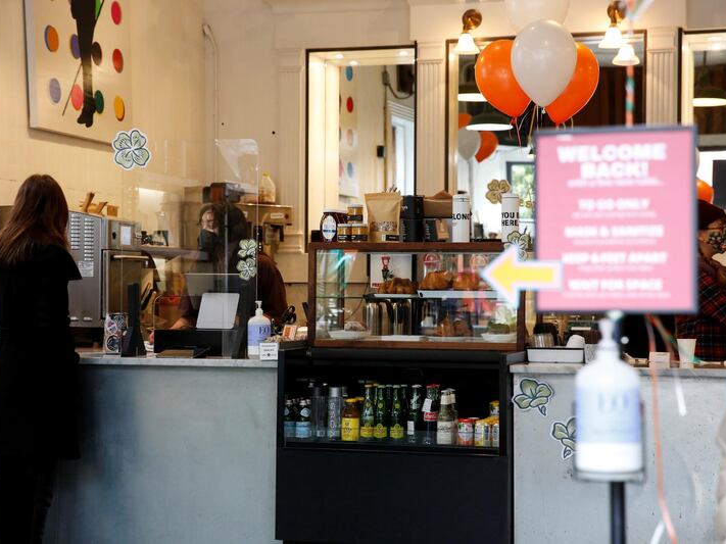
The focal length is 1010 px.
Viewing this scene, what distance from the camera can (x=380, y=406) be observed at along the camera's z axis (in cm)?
427

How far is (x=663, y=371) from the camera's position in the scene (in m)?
4.03

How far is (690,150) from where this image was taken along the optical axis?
1.53m

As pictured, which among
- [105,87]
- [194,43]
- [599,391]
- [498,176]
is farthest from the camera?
[498,176]

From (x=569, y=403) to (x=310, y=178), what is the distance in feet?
14.4

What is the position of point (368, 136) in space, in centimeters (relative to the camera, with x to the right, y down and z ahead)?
(5, -128, 958)

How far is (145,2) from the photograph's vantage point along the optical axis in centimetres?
749

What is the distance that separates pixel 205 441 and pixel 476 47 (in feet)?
12.3

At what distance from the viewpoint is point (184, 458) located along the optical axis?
4463 millimetres

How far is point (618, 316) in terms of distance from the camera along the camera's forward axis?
5.08ft

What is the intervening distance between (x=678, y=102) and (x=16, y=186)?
464 cm

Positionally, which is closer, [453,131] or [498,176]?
[453,131]

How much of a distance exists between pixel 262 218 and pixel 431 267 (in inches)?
147

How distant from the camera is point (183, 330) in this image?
15.1 feet

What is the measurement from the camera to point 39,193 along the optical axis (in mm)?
4106

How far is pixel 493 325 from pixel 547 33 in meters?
1.82

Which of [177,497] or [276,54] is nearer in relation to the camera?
[177,497]

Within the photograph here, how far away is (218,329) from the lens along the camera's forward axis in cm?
457

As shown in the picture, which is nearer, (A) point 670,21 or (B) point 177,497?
(B) point 177,497

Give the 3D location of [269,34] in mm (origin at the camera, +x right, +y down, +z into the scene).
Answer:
(-758, -1919, 8186)

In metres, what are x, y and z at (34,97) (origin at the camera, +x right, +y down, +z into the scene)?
(-1.96, -1.04, 6.06)

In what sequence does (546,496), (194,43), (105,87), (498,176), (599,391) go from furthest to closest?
(498,176) → (194,43) → (105,87) → (546,496) → (599,391)

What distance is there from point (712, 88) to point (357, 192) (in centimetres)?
323
